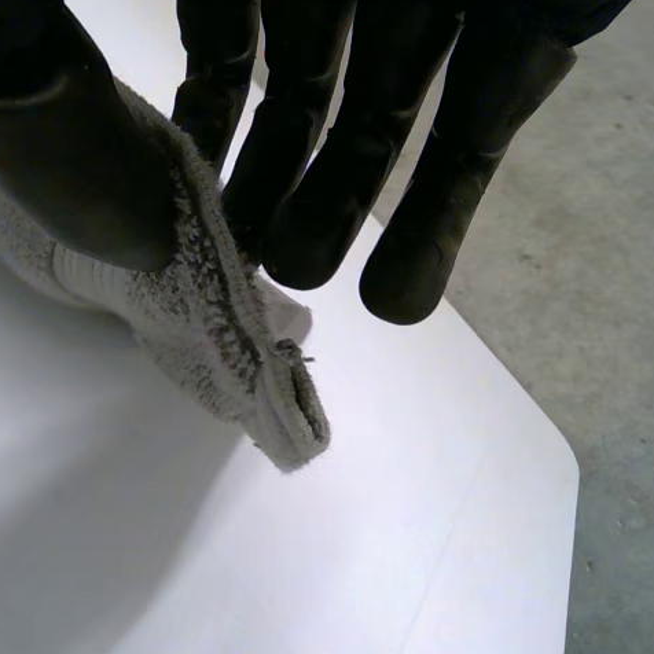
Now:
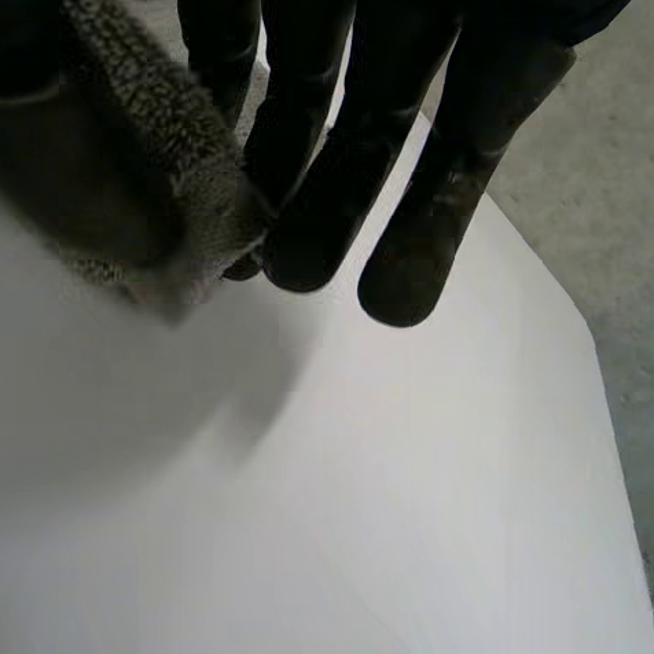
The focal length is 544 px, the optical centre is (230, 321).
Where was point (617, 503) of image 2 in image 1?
[547, 619]
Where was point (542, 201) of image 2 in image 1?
[530, 352]
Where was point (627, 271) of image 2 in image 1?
[607, 414]
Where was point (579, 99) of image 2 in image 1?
[552, 277]
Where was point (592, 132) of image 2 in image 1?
[566, 302]
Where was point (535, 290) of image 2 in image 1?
[514, 433]
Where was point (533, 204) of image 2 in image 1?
[524, 354]
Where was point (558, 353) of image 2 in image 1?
[521, 491]
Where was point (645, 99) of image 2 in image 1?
[603, 281]
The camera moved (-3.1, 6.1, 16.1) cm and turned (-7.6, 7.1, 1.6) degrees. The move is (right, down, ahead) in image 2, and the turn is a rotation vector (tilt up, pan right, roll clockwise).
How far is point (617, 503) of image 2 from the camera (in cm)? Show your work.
Same point in image 1: (547, 619)
Lens distortion: small
Corrected for the turn = (547, 619) rotated by (7.6, -7.1, -1.6) degrees = (454, 510)
Shift in x = 454 - 617 = -163 px
Pixels from centre = 454 - 230 = 224 px
Depth = (focal length · move right - pixels from centre · move ahead) / shift = (544 · (-3.1) - 224 · 16.1) / (-163) = (-1686.4 - 3606.4) / (-163) = -5292.8 / (-163) = 32.5 cm
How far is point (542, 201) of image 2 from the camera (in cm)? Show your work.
Same point in image 1: (530, 352)
Lens distortion: small
Corrected for the turn = (530, 352) rotated by (7.6, -7.1, -1.6) degrees = (448, 273)
Shift in x = 448 - 542 = -94 px
Pixels from centre = 448 - 230 = 218 px
Depth = (focal length · move right - pixels from centre · move ahead) / shift = (544 · (-3.1) - 218 · 16.1) / (-94) = (-1686.4 - 3509.8) / (-94) = -5196.2 / (-94) = 55.3 cm
